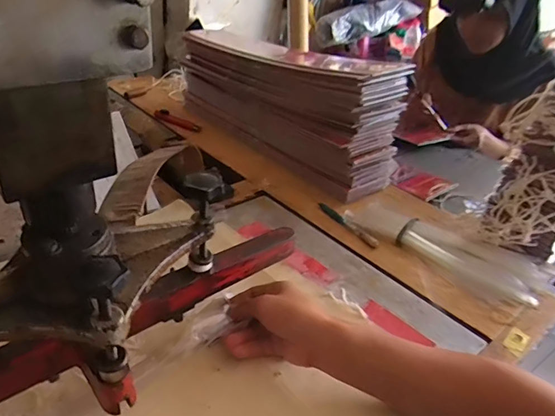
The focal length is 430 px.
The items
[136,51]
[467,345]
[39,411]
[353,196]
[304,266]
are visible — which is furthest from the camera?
[353,196]

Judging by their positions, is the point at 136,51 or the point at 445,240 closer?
the point at 136,51

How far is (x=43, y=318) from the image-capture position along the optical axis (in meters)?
0.29

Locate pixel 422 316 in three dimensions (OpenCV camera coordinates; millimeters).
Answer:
(179, 134, 544)

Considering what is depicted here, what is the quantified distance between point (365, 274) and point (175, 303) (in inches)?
11.58

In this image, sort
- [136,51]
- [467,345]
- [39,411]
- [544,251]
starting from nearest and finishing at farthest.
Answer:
[136,51], [39,411], [467,345], [544,251]

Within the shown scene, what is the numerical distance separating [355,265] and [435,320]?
0.12 m

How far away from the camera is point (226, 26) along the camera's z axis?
178.1 cm

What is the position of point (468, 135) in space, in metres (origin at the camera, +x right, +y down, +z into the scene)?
(0.489, -0.186, 1.141)

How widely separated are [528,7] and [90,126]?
3.759 ft

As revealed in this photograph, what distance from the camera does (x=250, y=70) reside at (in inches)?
35.67

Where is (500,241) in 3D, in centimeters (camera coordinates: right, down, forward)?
(33.5, 5.0, 67.0)

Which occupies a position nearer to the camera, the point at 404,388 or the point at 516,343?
the point at 404,388

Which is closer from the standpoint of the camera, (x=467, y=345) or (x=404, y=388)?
(x=404, y=388)

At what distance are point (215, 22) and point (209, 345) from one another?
1.58m

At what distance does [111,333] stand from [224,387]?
18.3 cm

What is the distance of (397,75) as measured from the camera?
2.377 ft

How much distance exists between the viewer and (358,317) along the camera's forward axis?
521 mm

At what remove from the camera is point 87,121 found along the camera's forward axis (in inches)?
9.90

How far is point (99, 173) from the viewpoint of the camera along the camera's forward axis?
0.895 ft

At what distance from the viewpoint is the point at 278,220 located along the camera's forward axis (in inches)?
27.43

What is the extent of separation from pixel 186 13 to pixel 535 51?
1.22m

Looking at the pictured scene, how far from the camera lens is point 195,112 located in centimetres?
108.6
